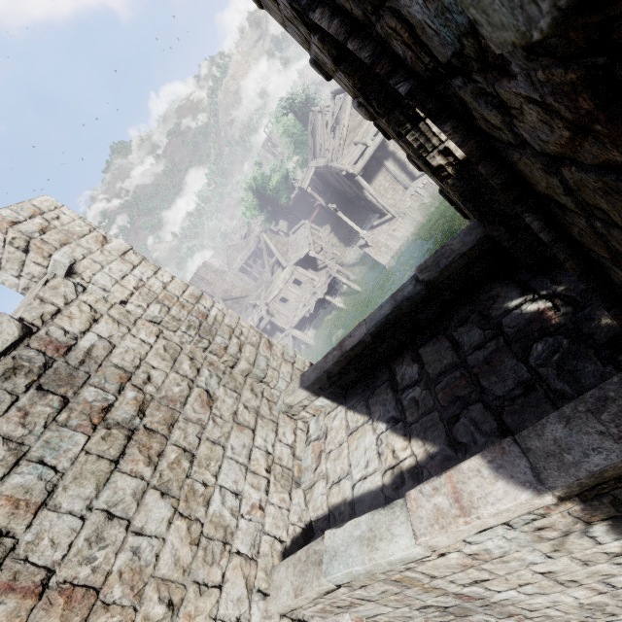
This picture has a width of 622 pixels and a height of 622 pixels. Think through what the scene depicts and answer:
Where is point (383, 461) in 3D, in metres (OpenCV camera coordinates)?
(1.07, 2.21, 4.58)

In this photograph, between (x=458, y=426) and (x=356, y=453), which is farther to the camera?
(x=356, y=453)

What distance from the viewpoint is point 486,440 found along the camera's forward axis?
11.6ft

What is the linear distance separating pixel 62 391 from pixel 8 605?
87.0 inches

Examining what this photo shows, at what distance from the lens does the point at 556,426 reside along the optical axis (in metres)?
2.42

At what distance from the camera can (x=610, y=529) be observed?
8.54 feet

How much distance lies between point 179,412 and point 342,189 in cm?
3017

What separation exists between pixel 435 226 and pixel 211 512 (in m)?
21.7

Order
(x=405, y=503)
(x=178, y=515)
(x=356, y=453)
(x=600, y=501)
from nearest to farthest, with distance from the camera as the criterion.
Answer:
(x=600, y=501) → (x=405, y=503) → (x=178, y=515) → (x=356, y=453)

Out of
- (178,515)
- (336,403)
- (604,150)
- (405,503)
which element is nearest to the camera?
(604,150)

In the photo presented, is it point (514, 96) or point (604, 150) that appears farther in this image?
point (514, 96)

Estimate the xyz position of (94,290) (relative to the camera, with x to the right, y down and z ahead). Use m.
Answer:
(-3.84, -0.37, 5.52)

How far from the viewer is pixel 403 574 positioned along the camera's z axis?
10.6 feet

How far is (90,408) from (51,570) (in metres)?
1.78

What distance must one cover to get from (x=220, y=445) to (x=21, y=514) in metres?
2.49

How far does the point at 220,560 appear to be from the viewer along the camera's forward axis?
165 inches

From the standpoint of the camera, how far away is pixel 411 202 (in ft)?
82.2

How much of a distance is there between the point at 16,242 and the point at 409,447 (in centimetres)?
691

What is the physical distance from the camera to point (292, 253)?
30719 mm

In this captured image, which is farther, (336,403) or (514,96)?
(336,403)

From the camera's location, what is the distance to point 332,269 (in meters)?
27.9

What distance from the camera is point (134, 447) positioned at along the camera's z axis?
4.39 metres

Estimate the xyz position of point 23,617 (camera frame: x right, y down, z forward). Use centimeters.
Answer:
(-267, 285, 289)
